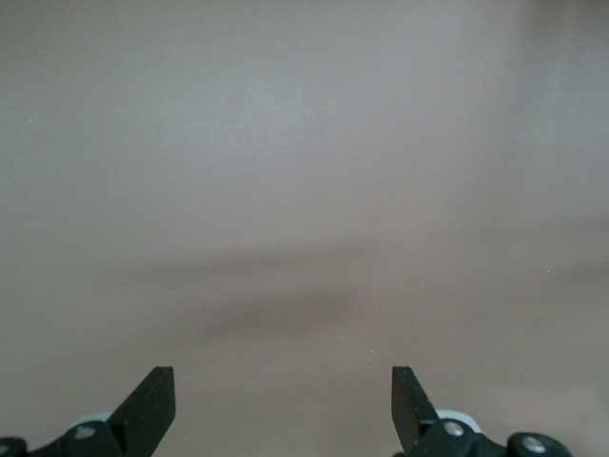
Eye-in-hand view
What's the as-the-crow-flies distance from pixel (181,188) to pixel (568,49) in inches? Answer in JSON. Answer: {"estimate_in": 25.0}
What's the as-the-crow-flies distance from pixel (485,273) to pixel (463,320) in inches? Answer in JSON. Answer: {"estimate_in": 3.5}
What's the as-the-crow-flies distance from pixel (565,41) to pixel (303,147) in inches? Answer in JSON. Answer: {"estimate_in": 17.5}
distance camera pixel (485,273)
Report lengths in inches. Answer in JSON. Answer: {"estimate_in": 24.5}
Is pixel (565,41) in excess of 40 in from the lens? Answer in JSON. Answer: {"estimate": false}
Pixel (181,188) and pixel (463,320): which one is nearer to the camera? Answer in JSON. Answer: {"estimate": "pixel (181,188)"}
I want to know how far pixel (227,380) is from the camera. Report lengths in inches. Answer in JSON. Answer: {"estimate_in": 23.7}
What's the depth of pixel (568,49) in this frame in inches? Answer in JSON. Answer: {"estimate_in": 22.6}
